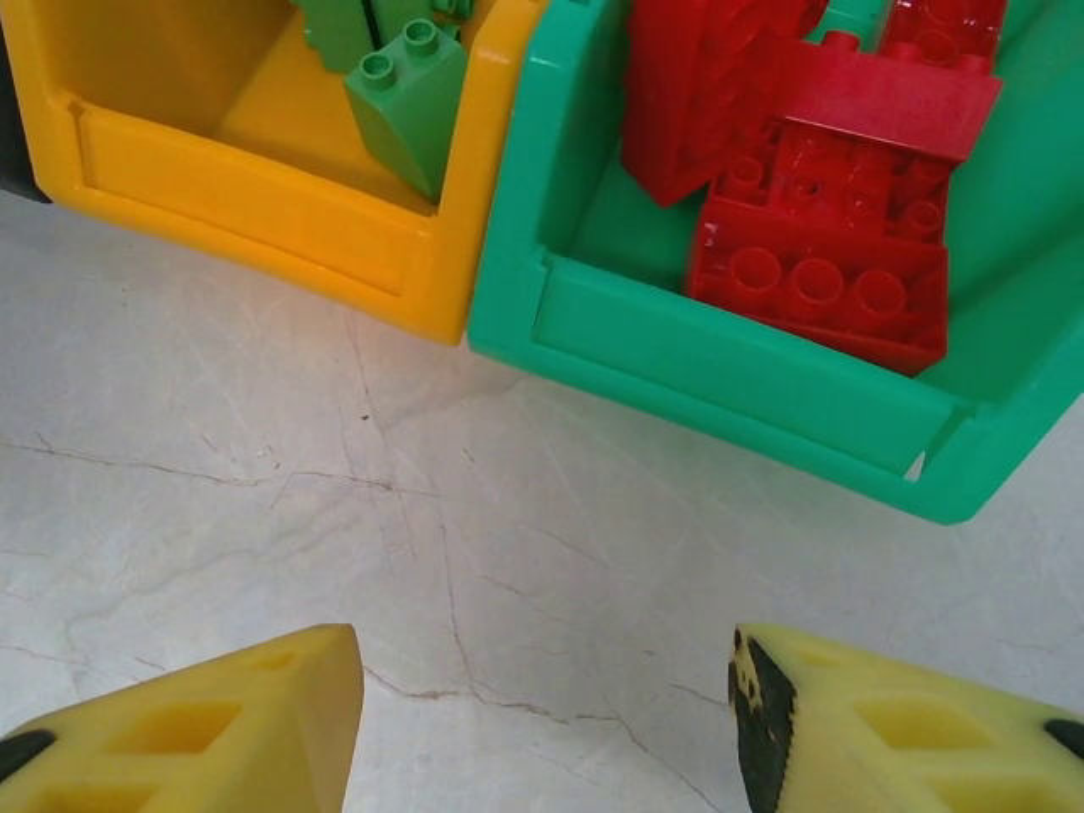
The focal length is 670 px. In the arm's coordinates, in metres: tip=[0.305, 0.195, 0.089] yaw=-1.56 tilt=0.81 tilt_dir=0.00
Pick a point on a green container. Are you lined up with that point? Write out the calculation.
Green container: at (729, 365)
Going straight down, the gripper lands at: (540, 658)
Offset right in the picture: about 0.042 m
Offset up in the picture: about 0.061 m
Picture right, in the arm's axes = (cos(yaw), sin(yaw)) = (cos(-1.56), sin(-1.56)) = (0.011, -1.000)
Picture up, in the arm's axes = (-sin(yaw), cos(yaw)) = (1.000, 0.011)
Move = offset right * picture right + offset up * picture up = 0.042 * (0.011, -1.000) + 0.061 * (1.000, 0.011) = (0.061, -0.041) m
Target = tip + move = (0.305, 0.195) + (0.061, -0.041) = (0.366, 0.154) m
Distance to move = sqrt(0.061^2 + (-0.041)^2) = 0.073 m
Lined up (within 0.02 m)? 0.073 >= 0.02, so no
